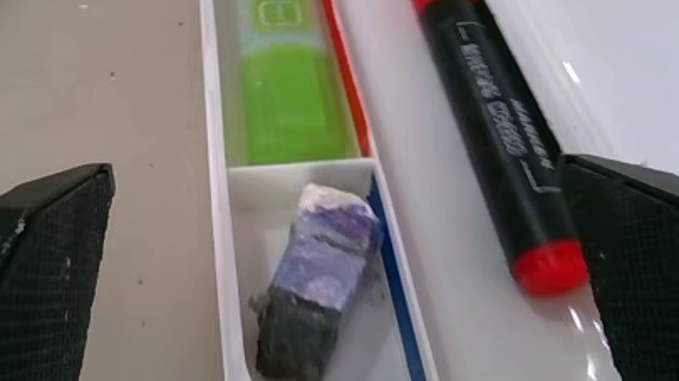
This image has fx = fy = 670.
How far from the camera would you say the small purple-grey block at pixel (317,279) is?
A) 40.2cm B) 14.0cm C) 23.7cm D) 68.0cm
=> B
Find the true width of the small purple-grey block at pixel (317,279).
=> 1.8cm
